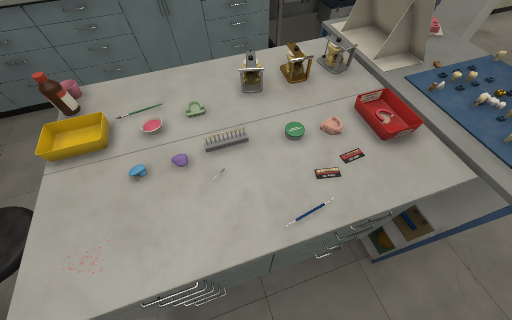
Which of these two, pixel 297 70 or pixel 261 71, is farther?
pixel 297 70

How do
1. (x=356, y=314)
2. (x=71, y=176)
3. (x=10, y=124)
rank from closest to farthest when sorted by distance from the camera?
1. (x=71, y=176)
2. (x=356, y=314)
3. (x=10, y=124)

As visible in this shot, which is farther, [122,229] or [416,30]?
[416,30]

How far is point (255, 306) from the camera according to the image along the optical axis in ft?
3.866

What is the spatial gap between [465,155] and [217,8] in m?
1.984

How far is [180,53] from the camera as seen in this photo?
2.022 meters

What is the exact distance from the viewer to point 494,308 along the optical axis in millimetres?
1154

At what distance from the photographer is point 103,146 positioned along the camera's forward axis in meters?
0.676

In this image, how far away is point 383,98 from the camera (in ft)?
2.563

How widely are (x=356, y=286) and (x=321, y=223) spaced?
96.6 centimetres

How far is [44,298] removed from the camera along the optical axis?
46.6 centimetres

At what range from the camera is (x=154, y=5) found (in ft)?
5.496

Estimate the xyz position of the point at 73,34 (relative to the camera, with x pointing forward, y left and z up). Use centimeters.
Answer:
(165.7, 140.6, 96.7)

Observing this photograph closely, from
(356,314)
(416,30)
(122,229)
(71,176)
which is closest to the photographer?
(122,229)

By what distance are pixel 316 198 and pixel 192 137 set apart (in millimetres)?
434

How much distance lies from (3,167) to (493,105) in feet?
9.830

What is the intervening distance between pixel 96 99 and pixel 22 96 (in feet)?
5.937

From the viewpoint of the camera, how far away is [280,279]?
4.095 ft

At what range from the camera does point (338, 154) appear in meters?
0.662

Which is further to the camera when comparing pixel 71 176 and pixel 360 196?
pixel 71 176

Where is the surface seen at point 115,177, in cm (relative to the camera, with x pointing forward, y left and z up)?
(63.1, 41.2, -5.1)

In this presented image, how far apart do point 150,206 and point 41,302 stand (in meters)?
0.278

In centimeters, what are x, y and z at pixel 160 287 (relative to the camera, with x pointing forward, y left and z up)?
(47.3, 21.0, -28.0)
